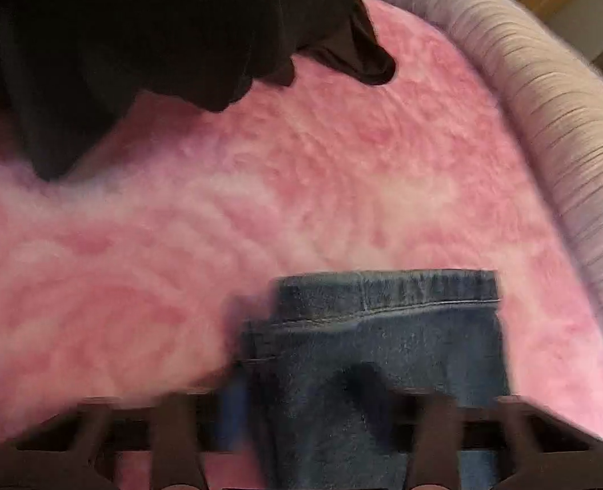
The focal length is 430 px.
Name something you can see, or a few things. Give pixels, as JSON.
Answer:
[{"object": "jeans", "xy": [392, 361]}]

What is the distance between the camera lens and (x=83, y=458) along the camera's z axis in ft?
0.194

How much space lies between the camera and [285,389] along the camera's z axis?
123 millimetres

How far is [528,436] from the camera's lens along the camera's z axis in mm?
68

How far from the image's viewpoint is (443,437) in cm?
7.4

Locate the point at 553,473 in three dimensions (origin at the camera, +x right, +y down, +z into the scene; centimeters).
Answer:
(4.0, 3.6, 5.2)

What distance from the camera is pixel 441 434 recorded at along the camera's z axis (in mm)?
75

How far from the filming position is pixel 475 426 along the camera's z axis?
0.080 metres

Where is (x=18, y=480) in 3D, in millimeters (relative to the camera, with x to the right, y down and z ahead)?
(-45, 36, 49)

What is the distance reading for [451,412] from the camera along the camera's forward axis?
8.6 cm

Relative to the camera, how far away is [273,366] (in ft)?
0.420
